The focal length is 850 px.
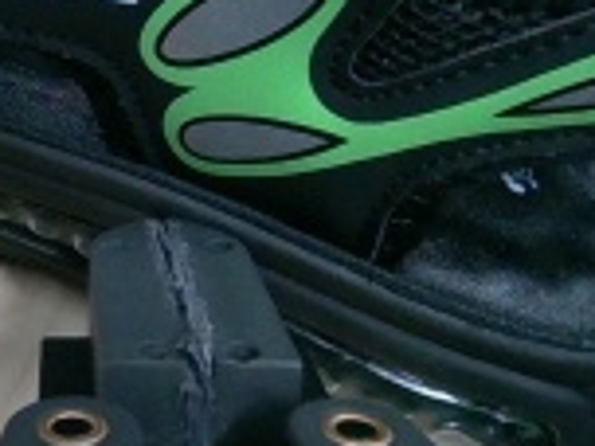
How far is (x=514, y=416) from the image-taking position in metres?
0.128

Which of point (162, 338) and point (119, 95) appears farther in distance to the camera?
point (119, 95)

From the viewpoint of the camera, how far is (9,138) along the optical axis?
109mm

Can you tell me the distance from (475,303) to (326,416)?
0.052 meters

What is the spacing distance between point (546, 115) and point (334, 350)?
3.9 centimetres

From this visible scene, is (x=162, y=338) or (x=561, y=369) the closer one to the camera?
(x=162, y=338)

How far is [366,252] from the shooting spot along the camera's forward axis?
12.4 centimetres

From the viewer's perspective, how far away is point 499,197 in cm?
12.8

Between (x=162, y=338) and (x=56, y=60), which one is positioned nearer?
(x=162, y=338)

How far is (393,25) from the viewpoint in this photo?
108 mm

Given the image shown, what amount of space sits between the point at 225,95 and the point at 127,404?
0.161 ft

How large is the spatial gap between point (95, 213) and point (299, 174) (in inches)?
1.09

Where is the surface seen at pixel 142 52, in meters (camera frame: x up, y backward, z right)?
(0.022, -0.108, -0.020)

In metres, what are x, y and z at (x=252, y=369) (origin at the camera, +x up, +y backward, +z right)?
(-0.013, -0.078, -0.004)

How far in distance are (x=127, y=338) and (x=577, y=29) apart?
0.065 m

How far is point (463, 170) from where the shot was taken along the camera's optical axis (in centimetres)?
11.9

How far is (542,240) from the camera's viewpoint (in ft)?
0.428

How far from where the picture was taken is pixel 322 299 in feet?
0.382

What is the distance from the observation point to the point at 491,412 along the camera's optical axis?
127mm

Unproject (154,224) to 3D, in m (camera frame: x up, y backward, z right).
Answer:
(0.000, -0.103, -0.018)

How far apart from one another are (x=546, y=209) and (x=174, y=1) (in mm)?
61
